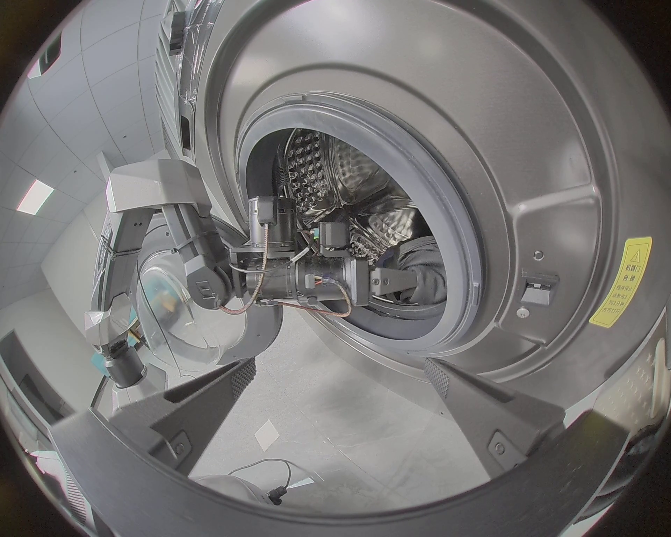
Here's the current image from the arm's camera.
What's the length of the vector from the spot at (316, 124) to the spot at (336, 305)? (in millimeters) 289
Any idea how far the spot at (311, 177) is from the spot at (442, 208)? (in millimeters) 468
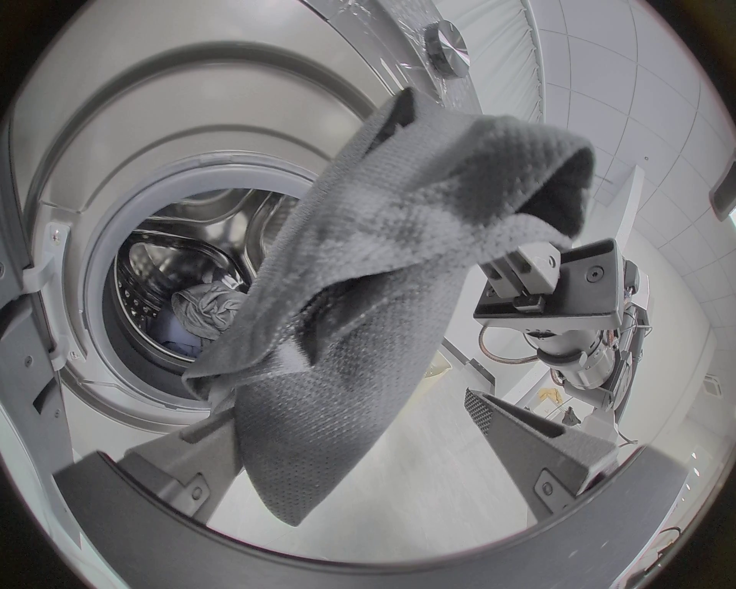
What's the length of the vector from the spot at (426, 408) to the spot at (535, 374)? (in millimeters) 1102
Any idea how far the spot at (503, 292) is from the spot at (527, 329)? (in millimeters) 33
